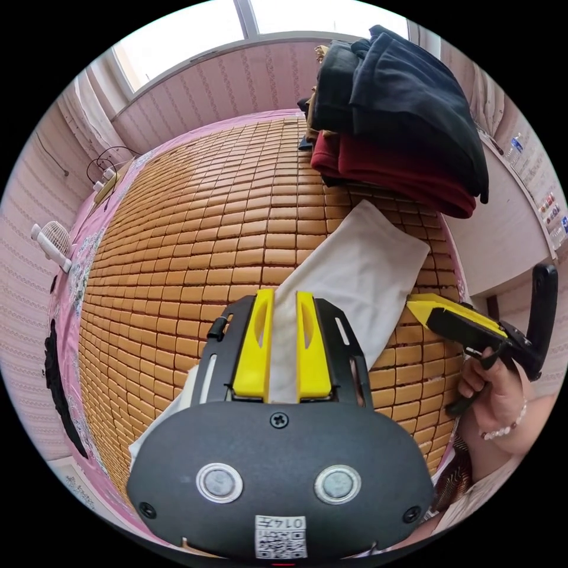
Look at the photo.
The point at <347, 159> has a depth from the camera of 17 cm.
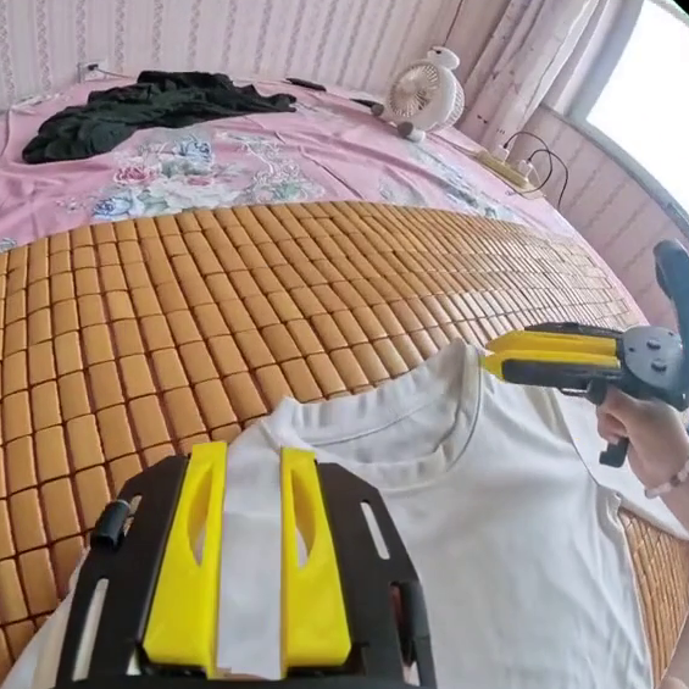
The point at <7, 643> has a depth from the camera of 8 cm.
